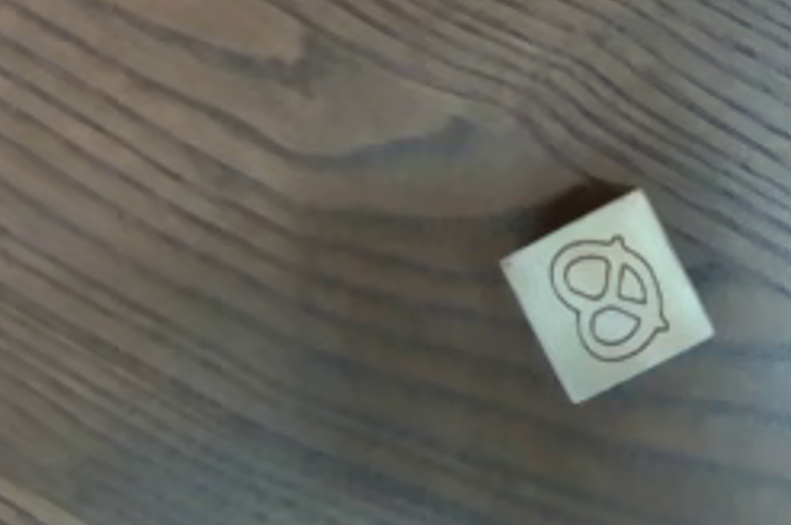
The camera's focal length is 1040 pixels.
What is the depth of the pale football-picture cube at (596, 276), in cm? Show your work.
Real span ≈ 3.0 cm
Opposite edges: (569, 224), (644, 369)
Apparent span = sqrt((644 - 569)^2 + (369 - 224)^2) = 163 px
Distance from the camera = focal length * real span / apparent span = 1040 * 3.0 / 163 = 19.1 cm
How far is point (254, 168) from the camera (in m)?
0.225
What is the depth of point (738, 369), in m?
0.220
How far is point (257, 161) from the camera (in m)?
0.224
